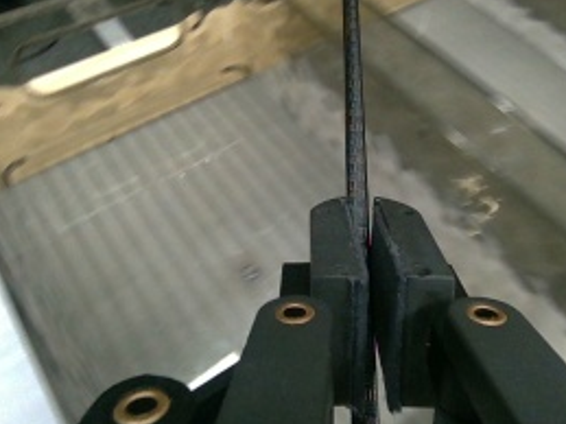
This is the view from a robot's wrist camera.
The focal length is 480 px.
**How much distance separates the camera from the ribbed bin floor at (x=184, y=230)? No need to be exact. Tell me briefly.**
Looks like 240 millimeters.

**How much distance separates the camera from the point at (x=136, y=232)? No need to be exact. Tell me briefly.**
Looks like 240 millimeters.

**How much distance separates the camera from the point at (x=114, y=309)? No need to be exact. Tell me briefly.**
Looks like 221 millimeters.

**How much distance separates the camera from the point at (x=418, y=352)? No need to be exact. Tell me briefly.**
Looks like 77 millimeters.

**How much distance separates the camera from the point at (x=84, y=296)? No need to be exact. Tell me briefly.**
Looks like 224 millimeters.

**How much distance separates the camera from the point at (x=138, y=79)? No need to be exact. Tell me briefly.**
Looks like 264 millimeters.

